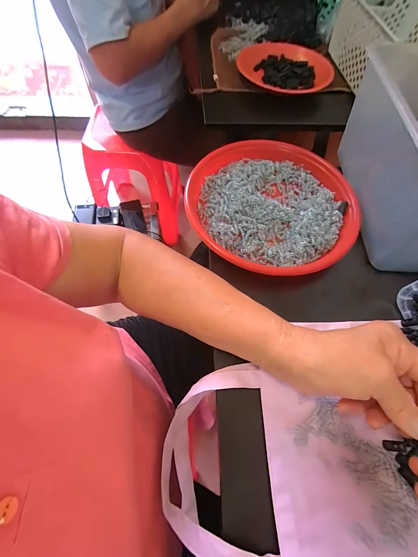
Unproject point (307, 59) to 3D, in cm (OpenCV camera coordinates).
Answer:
(21.3, -47.3, 55.3)

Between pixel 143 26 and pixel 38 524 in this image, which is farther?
pixel 143 26

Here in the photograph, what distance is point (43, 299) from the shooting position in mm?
189

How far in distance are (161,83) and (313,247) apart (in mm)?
614

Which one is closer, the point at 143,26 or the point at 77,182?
the point at 143,26

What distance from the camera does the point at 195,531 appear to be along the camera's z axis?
221mm

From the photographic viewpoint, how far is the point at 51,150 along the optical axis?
1570 millimetres

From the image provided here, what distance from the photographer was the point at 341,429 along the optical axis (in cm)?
25.2

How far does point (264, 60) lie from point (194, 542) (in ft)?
2.62

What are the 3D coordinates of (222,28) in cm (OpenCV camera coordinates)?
(3.4, -63.4, 64.9)

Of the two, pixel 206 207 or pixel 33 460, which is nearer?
pixel 33 460

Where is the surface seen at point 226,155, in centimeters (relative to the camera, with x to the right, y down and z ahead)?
(2.8, -19.5, 40.6)

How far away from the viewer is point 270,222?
0.36m

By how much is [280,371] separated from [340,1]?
802mm

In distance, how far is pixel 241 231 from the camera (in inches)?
13.89

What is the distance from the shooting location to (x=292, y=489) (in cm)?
22.9

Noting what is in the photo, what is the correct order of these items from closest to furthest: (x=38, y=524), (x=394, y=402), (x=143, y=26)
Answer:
(x=38, y=524) < (x=394, y=402) < (x=143, y=26)

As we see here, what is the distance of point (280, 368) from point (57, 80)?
8.219ft

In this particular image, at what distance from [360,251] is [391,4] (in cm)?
64.8

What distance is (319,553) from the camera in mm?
207

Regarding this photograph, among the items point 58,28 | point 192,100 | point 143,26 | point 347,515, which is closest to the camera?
point 347,515

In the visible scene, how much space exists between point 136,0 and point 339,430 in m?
0.83

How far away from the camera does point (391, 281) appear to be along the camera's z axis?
1.116 ft
